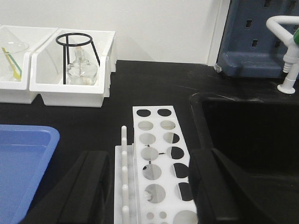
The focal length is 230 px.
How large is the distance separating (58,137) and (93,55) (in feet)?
0.84

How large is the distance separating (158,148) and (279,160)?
55.4 cm

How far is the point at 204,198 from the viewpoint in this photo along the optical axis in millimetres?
85

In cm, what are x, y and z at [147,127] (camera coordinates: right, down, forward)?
(-0.4, 3.4, 34.4)

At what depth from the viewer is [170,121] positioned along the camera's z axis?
35.6cm

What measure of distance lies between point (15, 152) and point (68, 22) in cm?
43.2

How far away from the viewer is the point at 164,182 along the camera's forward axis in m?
0.27

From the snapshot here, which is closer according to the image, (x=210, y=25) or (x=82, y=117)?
(x=82, y=117)

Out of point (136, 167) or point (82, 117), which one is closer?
point (136, 167)

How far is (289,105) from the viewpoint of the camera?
0.60 meters

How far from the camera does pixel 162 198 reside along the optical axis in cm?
25.1

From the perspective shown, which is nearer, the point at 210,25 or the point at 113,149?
the point at 113,149

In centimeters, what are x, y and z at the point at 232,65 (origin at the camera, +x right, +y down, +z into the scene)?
(22.7, -11.0, 64.7)

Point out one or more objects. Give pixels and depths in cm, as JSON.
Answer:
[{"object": "rack", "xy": [160, 124], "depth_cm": 35.2}]

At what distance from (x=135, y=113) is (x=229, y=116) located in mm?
340

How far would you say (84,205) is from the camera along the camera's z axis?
0.08m

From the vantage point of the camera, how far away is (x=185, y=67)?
2.424 ft

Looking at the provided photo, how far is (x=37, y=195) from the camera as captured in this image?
351mm
